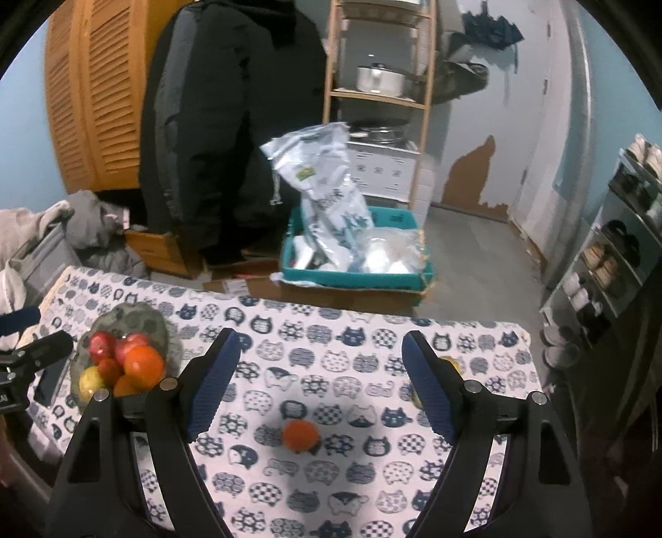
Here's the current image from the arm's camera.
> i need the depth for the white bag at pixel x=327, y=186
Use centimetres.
60.1 centimetres.
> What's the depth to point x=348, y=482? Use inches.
9.5 inches.
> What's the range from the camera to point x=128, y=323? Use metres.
0.400 metres.
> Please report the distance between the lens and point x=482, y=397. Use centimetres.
6.4 centimetres.
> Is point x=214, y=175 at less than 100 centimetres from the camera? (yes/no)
Yes.
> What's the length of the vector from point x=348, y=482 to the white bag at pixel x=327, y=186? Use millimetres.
595 millimetres.
